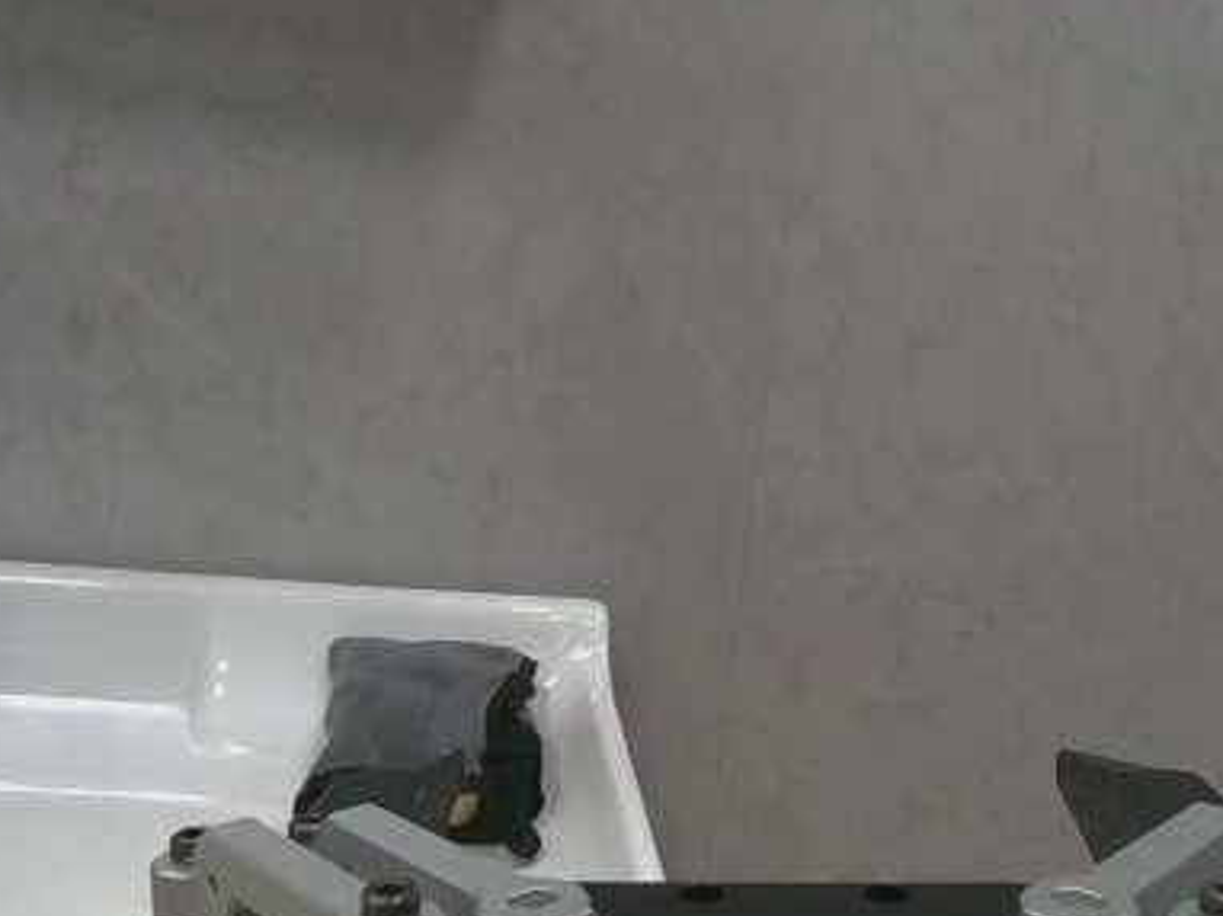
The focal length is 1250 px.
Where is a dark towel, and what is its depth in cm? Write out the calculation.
Pixel: (430, 725)
Opposite edges: (329, 730), (539, 754)
Size in pixels = √((539 − 329)² + (754 − 730)²) = 211 px
Actual size ≈ 10.0 cm
Distance = focal length × actual size / size in pixels = 1250 × 10.0 / 211 = 59.2 cm
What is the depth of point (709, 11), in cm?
68.5
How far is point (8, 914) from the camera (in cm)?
57.8
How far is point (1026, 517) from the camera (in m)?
0.79
